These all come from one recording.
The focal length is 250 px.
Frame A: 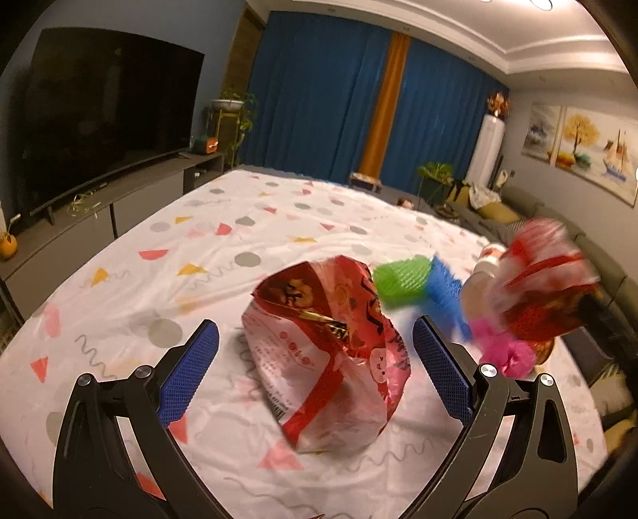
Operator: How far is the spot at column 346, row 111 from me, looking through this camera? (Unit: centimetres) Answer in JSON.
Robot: {"result_cm": 268.5}
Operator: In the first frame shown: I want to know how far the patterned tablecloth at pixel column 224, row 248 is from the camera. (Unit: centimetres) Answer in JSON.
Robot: {"result_cm": 29.1}
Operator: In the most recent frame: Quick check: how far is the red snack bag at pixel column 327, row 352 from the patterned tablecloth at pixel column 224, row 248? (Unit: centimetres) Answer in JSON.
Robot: {"result_cm": 20.2}
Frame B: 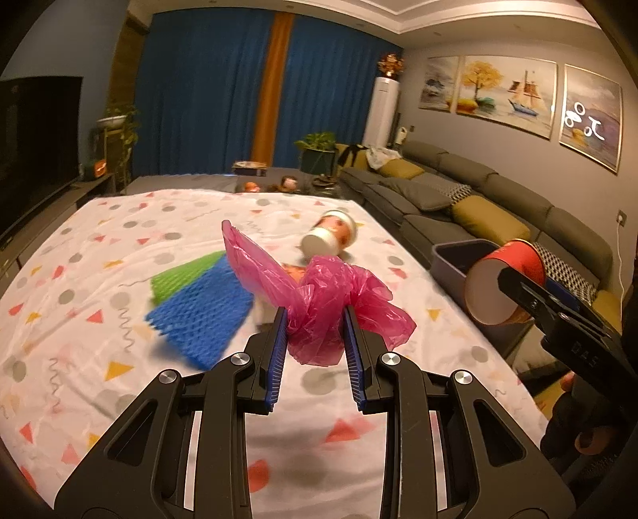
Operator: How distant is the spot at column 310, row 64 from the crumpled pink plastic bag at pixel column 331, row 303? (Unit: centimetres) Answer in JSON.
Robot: {"result_cm": 343.7}
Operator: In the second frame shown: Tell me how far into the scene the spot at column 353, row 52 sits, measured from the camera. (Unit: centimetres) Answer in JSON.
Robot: {"result_cm": 248.4}
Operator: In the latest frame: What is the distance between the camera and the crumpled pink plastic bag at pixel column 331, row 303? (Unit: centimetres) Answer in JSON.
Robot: {"result_cm": 10.9}
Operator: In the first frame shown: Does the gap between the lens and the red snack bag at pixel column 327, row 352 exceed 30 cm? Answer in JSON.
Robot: {"result": false}
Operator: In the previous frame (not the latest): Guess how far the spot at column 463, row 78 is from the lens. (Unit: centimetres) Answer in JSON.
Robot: {"result_cm": 219.3}
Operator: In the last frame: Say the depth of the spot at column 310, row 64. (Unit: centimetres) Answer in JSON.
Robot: {"result_cm": 246.6}
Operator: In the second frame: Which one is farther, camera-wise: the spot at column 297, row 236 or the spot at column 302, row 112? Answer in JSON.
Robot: {"result": "spot at column 302, row 112"}
